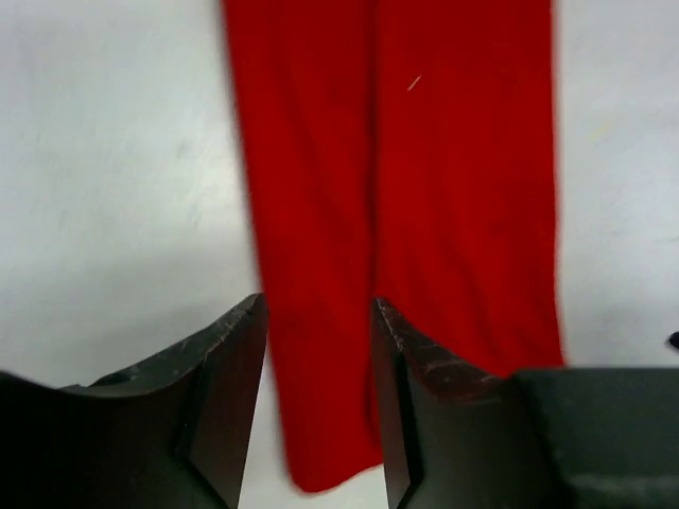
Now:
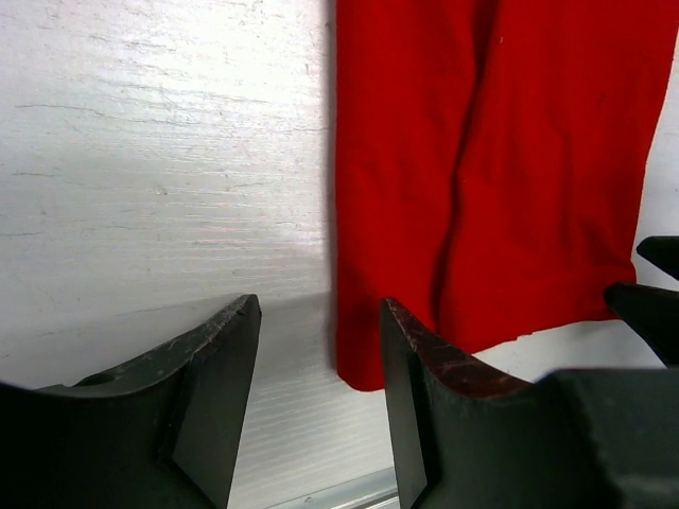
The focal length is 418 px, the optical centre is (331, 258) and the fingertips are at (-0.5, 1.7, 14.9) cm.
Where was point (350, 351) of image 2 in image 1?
[302, 453]
